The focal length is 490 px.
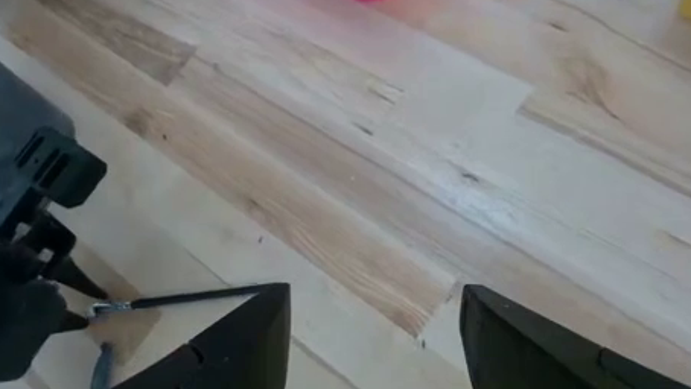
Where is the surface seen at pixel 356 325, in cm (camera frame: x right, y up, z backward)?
(0.7, -8.1, -30.3)

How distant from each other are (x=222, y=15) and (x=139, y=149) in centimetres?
12.5

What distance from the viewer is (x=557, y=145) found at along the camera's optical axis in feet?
1.02

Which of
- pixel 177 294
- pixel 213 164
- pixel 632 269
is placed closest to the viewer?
pixel 632 269

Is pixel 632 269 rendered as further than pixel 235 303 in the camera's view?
No

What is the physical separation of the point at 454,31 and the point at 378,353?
22.3 centimetres

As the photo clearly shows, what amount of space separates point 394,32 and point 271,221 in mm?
160

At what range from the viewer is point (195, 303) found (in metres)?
0.33

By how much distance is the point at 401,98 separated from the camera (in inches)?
13.56

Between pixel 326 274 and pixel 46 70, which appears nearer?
pixel 326 274

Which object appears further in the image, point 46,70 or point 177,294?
point 46,70

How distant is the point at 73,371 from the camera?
1.088 feet

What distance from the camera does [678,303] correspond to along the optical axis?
0.27 metres

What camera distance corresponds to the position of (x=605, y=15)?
0.33m

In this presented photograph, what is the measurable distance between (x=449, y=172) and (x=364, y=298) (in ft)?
0.32

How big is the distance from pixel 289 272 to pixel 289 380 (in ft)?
0.22

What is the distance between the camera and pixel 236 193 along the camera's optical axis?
0.35m

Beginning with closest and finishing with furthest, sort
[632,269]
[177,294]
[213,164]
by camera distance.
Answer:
[632,269]
[177,294]
[213,164]

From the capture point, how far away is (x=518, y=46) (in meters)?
0.34

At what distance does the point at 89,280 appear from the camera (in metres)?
0.33

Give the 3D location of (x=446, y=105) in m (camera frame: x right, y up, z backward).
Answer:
(0.067, 0.059, -0.336)

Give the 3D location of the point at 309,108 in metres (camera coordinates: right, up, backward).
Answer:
(-0.026, 0.061, -0.357)

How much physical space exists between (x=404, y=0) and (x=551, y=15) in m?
0.10
